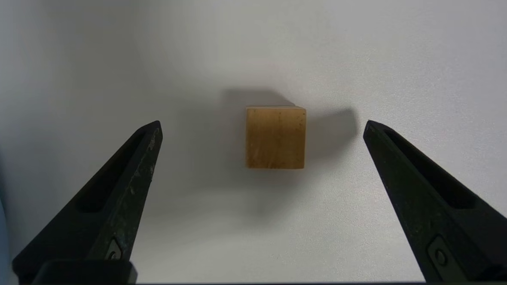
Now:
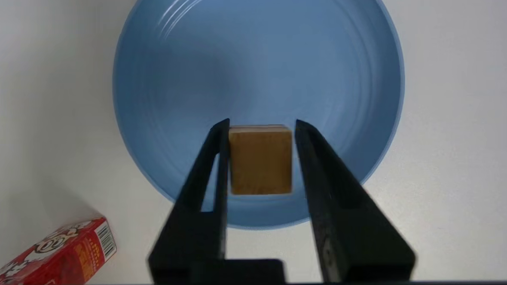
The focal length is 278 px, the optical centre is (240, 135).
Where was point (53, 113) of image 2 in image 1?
out of view
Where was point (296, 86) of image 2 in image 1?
out of view
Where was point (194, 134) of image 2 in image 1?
out of view
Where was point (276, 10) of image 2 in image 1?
out of view
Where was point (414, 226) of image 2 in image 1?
out of view
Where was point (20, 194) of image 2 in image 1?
out of view
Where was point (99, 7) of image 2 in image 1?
out of view
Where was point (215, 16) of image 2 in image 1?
out of view
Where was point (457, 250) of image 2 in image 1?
out of view
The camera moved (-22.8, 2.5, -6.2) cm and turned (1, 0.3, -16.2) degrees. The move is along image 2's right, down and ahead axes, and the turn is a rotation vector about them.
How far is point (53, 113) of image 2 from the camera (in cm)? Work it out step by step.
Match in image 1: out of view, so can't triangulate
Depth by eye ≈ 23.4 cm
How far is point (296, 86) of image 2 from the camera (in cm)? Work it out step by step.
Match in image 1: out of view, so can't triangulate
Depth by eye ≈ 21.3 cm
